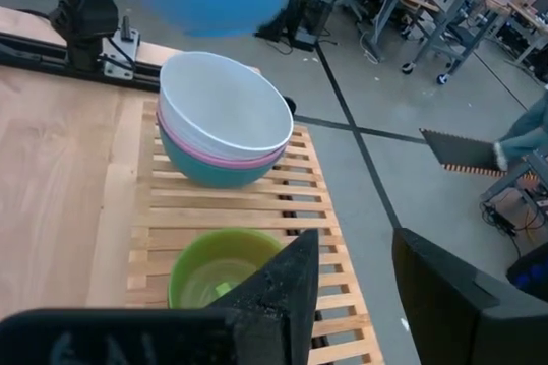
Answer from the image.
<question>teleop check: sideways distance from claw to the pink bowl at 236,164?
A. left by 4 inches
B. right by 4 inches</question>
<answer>A. left by 4 inches</answer>
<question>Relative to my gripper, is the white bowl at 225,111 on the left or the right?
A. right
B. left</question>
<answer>B. left</answer>
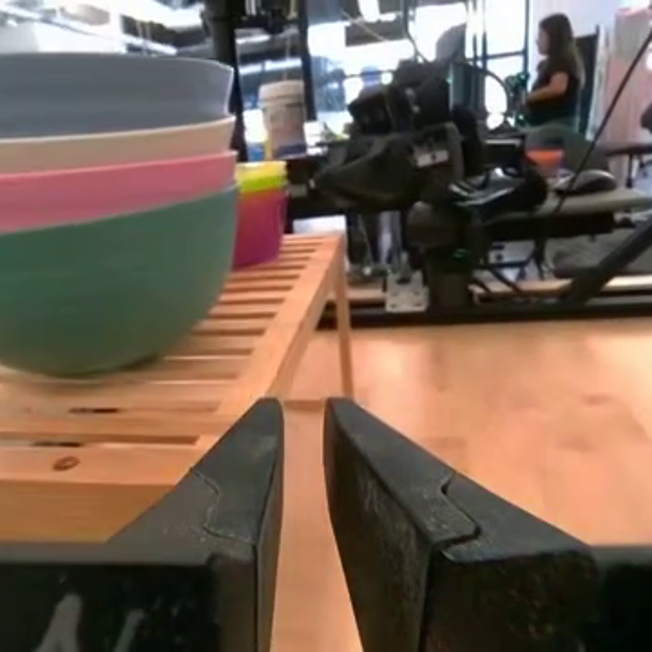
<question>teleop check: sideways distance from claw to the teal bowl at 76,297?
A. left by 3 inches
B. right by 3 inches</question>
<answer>A. left by 3 inches</answer>
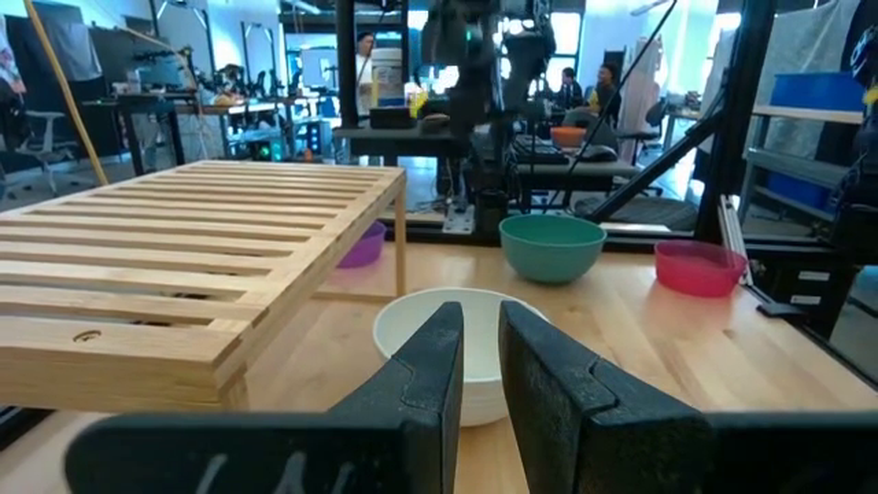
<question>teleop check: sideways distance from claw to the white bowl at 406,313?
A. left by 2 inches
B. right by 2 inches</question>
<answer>A. left by 2 inches</answer>
